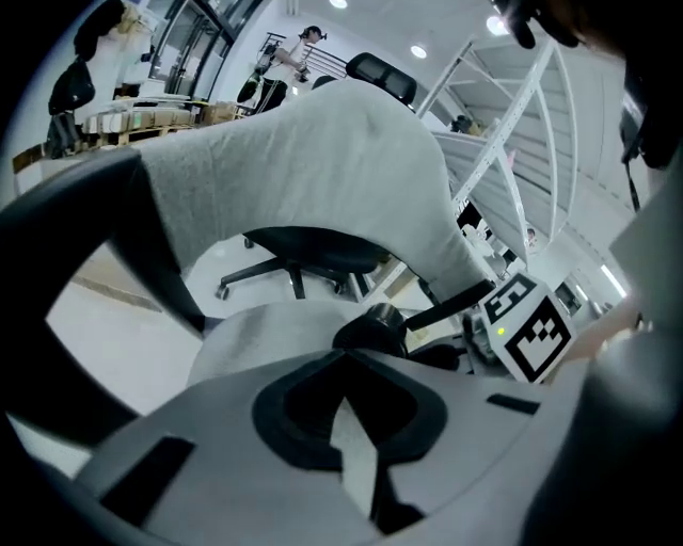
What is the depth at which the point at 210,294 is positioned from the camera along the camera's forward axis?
0.578m

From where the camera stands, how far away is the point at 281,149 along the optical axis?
5.84 inches

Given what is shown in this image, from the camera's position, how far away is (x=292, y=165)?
17.3 cm

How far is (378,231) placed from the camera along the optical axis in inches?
12.20

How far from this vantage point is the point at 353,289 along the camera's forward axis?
93.0 cm

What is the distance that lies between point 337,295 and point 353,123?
0.847 metres

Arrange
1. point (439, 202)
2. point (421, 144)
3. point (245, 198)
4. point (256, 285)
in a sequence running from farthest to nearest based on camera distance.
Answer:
point (256, 285), point (439, 202), point (421, 144), point (245, 198)

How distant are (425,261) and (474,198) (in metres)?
1.285

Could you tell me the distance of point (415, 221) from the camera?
0.963 feet

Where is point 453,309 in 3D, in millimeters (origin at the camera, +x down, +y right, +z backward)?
(89, 240, -300)

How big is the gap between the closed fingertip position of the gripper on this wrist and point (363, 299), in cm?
69.9

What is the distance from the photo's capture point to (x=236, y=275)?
2.087 feet

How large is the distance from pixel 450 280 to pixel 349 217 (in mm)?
245

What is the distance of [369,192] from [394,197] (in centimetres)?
5.0

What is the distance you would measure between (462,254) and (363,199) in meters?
0.225

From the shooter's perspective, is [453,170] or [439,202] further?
[453,170]

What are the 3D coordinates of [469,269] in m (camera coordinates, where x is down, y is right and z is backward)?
(0.001, 0.254, -0.271)

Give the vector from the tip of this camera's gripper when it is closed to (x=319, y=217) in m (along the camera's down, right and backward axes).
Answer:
(-0.139, -0.045, -0.143)

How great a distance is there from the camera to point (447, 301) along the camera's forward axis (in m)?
0.307

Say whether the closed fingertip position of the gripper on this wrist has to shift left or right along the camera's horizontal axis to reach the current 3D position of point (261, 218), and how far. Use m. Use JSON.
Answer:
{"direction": "left", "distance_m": 0.115}

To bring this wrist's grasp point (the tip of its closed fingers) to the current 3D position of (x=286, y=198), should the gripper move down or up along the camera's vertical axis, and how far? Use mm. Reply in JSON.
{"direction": "up", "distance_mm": 148}

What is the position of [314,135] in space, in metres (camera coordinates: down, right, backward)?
(-0.168, -0.035, -0.165)

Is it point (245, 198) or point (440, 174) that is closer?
point (245, 198)

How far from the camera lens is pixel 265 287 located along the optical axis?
2.436ft

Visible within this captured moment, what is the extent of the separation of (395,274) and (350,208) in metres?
0.473

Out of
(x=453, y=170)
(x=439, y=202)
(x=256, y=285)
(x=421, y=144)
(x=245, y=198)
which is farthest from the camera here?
(x=453, y=170)
